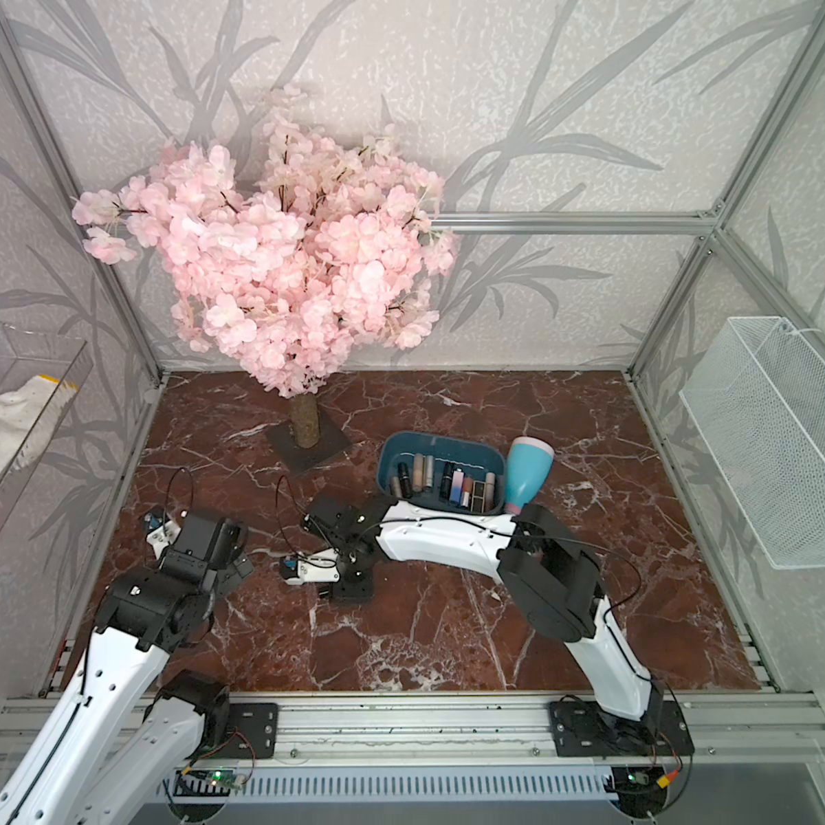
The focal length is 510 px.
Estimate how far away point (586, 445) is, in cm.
109.7
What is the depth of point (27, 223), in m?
0.834
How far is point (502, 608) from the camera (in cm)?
87.3
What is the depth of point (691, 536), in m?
0.962
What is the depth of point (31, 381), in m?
0.767
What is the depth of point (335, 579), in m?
0.797
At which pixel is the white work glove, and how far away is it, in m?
(6, 432), 0.686 m
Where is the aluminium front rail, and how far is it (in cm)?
(320, 732), 76.2 cm
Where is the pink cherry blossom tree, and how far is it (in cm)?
(335, 248), 67.5 cm
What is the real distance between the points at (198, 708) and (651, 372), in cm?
117.5
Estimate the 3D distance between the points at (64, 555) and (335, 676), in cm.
54.4
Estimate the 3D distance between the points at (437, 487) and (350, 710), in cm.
42.1
